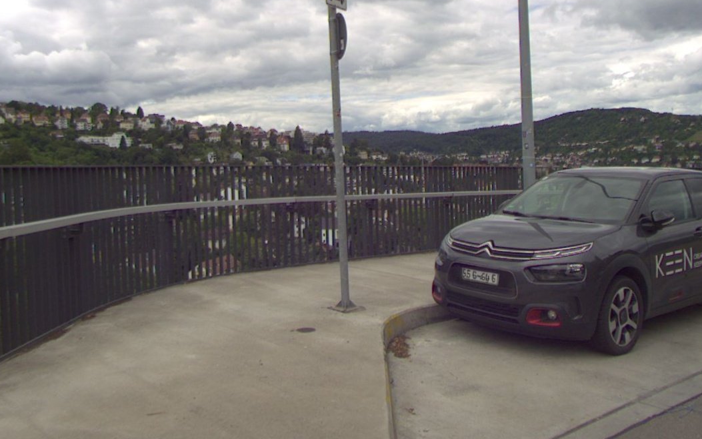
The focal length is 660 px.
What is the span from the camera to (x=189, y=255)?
7535mm

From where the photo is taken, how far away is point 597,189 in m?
7.42

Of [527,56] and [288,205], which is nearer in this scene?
[288,205]

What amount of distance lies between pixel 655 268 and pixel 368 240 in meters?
4.42

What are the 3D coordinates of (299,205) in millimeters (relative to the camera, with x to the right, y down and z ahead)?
(-683, -181, 8680)

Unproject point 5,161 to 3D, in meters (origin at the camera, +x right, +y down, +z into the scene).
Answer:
(-2.39, -0.38, 4.40)

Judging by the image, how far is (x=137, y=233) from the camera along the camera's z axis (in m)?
6.74

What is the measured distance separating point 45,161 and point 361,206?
203 inches

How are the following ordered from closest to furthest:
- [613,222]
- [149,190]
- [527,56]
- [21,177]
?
1. [21,177]
2. [613,222]
3. [149,190]
4. [527,56]

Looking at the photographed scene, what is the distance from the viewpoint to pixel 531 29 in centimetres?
1216

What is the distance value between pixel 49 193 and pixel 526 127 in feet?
30.2

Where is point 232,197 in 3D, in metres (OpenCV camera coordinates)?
(-1.45, -0.26, 7.97)

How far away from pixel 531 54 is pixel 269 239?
21.3 feet

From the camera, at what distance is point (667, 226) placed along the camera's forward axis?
19.6 ft

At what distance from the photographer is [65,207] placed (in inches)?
214

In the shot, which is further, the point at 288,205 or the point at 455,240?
the point at 288,205

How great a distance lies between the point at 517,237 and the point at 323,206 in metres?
3.81

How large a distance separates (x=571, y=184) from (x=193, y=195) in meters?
4.23

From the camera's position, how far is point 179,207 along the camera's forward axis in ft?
23.3

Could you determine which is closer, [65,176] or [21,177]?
[21,177]

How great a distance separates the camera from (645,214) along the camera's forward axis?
5985 millimetres

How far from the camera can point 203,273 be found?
25.2 ft

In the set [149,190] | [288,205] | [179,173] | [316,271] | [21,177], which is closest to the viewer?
[21,177]
